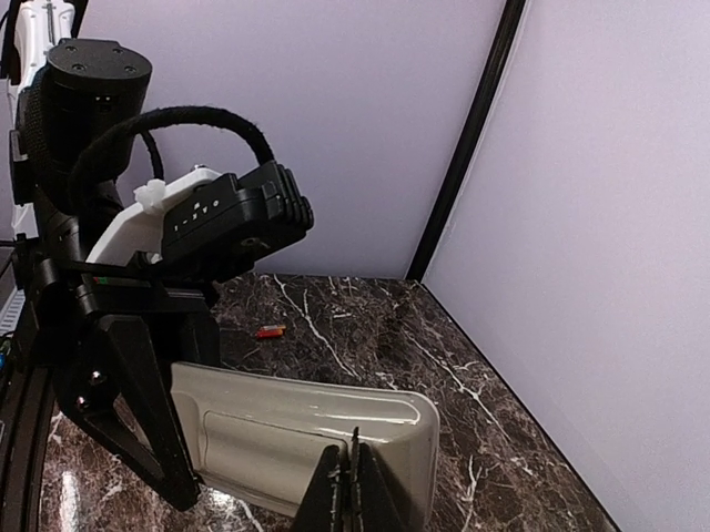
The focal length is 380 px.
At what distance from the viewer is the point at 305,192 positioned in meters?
0.745

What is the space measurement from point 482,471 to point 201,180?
509mm

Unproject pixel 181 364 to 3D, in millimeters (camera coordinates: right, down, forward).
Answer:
(-67, 40, 142)

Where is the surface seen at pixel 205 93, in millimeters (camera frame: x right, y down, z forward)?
(-236, -294, 571)

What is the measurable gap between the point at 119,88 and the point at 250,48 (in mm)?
513

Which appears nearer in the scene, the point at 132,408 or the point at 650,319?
the point at 132,408

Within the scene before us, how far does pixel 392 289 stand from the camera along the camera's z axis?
82.3 centimetres

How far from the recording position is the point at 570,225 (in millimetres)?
566

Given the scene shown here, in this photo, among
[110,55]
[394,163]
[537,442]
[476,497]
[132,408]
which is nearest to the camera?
[132,408]

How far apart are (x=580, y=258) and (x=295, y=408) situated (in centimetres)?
59.8

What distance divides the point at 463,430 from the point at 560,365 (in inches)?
8.39

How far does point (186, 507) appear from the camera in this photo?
4.68 inches

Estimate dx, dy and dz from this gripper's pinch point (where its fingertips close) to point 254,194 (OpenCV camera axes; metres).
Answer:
(-0.029, -0.075, 0.025)

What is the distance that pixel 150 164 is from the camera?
0.589m

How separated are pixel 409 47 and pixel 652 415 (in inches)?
29.91

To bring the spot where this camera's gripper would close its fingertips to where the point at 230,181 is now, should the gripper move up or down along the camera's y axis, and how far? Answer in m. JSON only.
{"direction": "up", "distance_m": 0.080}

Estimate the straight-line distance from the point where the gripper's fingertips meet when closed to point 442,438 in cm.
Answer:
46.0

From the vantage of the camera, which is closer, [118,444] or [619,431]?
[118,444]

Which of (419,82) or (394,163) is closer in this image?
(419,82)

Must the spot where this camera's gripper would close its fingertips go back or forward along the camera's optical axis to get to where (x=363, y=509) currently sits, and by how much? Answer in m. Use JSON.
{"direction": "back", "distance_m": 0.030}

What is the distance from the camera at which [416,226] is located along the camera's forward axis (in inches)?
35.07

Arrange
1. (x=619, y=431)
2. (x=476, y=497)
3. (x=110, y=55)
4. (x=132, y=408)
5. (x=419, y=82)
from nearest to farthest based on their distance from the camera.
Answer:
(x=132, y=408), (x=110, y=55), (x=476, y=497), (x=619, y=431), (x=419, y=82)

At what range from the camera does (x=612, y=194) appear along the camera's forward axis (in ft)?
1.606

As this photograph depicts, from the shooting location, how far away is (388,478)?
0.305 feet

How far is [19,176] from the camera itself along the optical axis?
17.1cm

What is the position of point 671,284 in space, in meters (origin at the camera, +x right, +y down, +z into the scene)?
(0.460, 0.024, 0.397)

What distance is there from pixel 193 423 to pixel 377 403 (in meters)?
0.072
